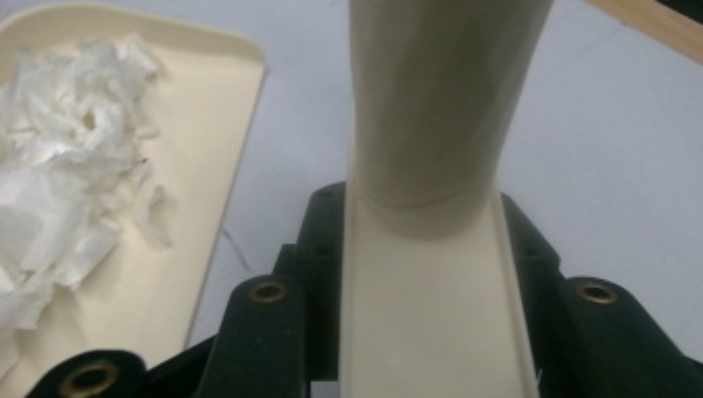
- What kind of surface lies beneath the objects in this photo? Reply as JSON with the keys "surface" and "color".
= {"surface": "smooth, flat surface", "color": "pale grayish white"}
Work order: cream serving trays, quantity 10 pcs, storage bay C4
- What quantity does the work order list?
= 10 pcs
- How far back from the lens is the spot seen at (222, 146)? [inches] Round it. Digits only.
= 8
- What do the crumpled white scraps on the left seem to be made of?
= Thin paper or tissue
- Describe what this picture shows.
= Black gripper fingers sit on either side of a cream-colored piece with a rounded upright part, next to a cream tray holding torn white scraps on a pale surface.
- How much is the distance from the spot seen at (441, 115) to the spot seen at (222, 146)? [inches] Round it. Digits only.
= 6
